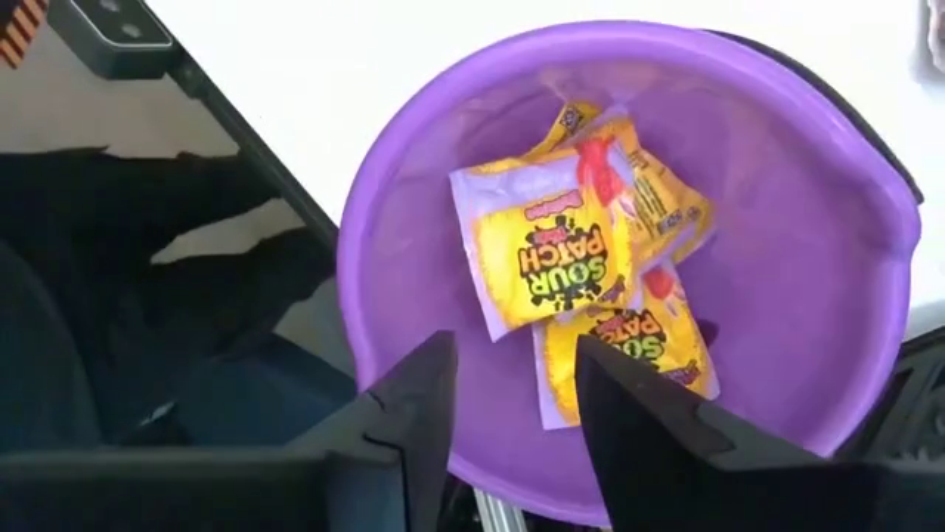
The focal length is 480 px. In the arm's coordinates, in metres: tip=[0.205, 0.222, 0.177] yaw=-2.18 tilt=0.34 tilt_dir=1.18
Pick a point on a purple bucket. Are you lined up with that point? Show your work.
Purple bucket: pixel (795, 280)
Where the gripper would land: (580, 218)
Gap right in the image ≈ 0.075 m
Gap up in the image ≈ -0.006 m
Image right, in the arm's axes = (cos(yaw), sin(yaw)) = (cos(-2.18), sin(-2.18)) = (-0.572, -0.820)
Image up, in the arm's axes = (-sin(yaw), cos(yaw)) = (0.820, -0.572)
Move = gap right × image right + gap up × image up = 0.075 × (-0.572, -0.820) + (-0.006) × (0.820, -0.572) = (-0.048, -0.058) m
New position = tip + move = (0.205, 0.222) + (-0.048, -0.058) = (0.157, 0.164) m
Distance to move = √((-0.048)² + (-0.058)²) = 0.075 m
Lined up (within 0.02 m)? 0.075 ≥ 0.02, so no
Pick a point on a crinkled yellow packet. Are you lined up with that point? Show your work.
Crinkled yellow packet: pixel (547, 237)
Where the gripper would land: (580, 218)
Gap right in the image ≈ -0.012 m
Gap up in the image ≈ -0.007 m
Image right, in the arm's axes = (cos(yaw), sin(yaw)) = (cos(-2.18), sin(-2.18)) = (-0.572, -0.820)
Image up, in the arm's axes = (-sin(yaw), cos(yaw)) = (0.820, -0.572)
Move = gap right × image right + gap up × image up = -0.012 × (-0.572, -0.820) + (-0.007) × (0.820, -0.572) = (0.001, 0.014) m
New position = tip + move = (0.205, 0.222) + (0.001, 0.014) = (0.206, 0.236) m
Distance to move = √(0.001² + 0.014²) = 0.014 m
Lined up (within 0.02 m)? 0.014 < 0.02, so yes
